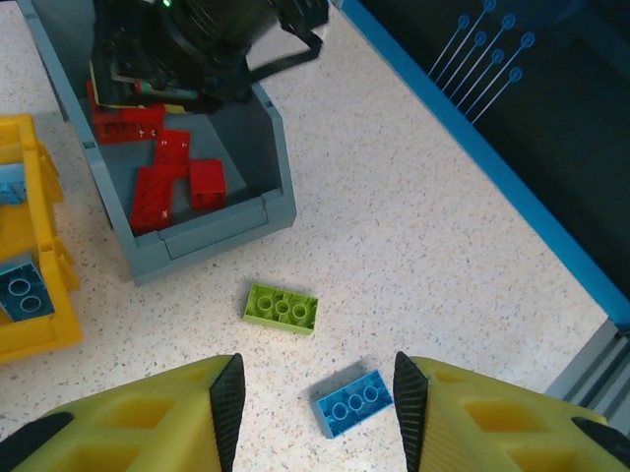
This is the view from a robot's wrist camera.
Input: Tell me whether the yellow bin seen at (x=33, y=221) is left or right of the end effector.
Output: Left
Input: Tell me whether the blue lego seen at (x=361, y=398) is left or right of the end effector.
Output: Right
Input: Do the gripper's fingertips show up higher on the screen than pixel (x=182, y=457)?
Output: Yes
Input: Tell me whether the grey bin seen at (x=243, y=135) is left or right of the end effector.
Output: Left
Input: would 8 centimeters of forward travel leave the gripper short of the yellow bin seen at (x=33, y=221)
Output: Yes
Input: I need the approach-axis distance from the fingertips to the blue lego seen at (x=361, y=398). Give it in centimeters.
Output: 16.0 centimeters
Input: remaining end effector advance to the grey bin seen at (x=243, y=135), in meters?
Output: 0.311 meters
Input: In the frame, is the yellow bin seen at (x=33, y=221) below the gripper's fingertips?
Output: No
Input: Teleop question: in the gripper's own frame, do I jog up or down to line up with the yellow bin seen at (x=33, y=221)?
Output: Down
